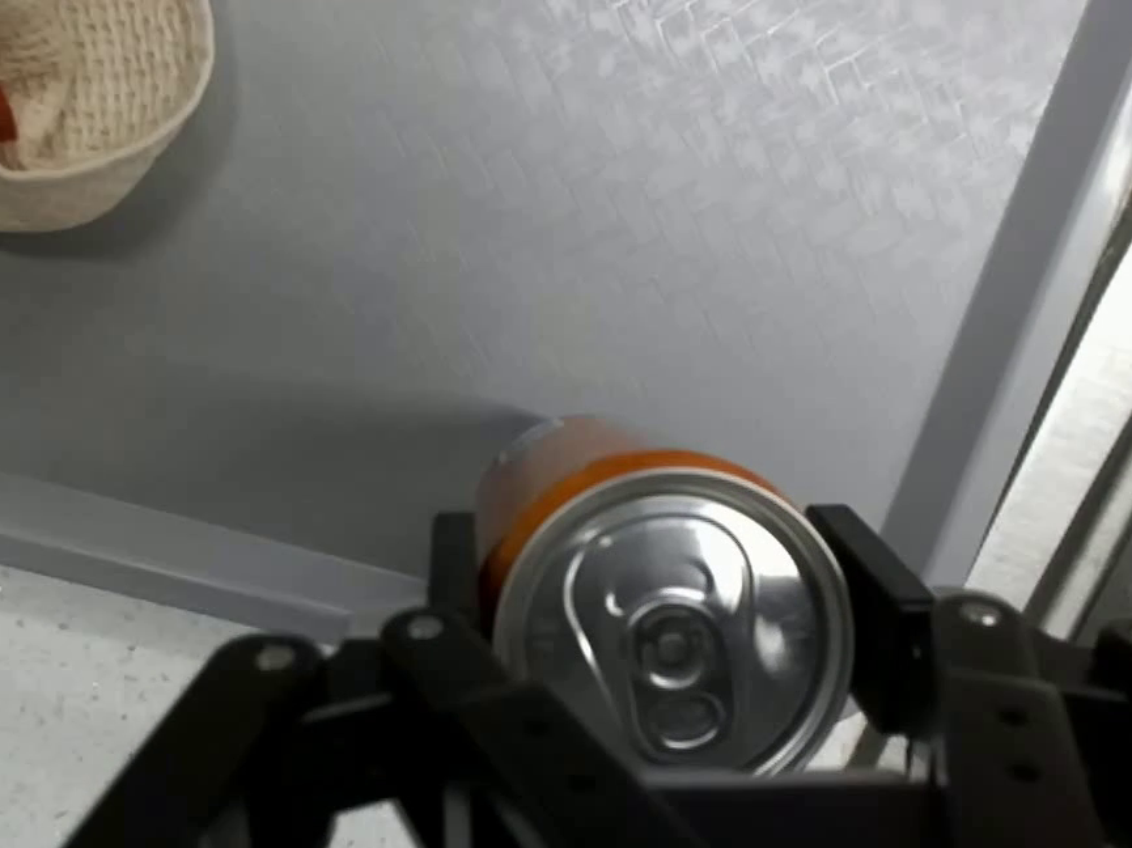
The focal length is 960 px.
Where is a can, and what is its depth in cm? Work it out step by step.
Location: (665, 593)
Edges: (479, 542), (851, 669)
Size in the image = √((851 − 479)² + (669 − 542)²) = 393 px
Actual size ≈ 6.2 cm
Depth = focal length × actual size / size in the image = 960 × 6.2 / 393 = 15.1 cm
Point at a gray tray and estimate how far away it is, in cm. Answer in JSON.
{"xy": [503, 211], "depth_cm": 25.5}
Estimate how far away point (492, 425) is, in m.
0.269
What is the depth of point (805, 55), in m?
0.246
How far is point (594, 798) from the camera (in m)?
0.083
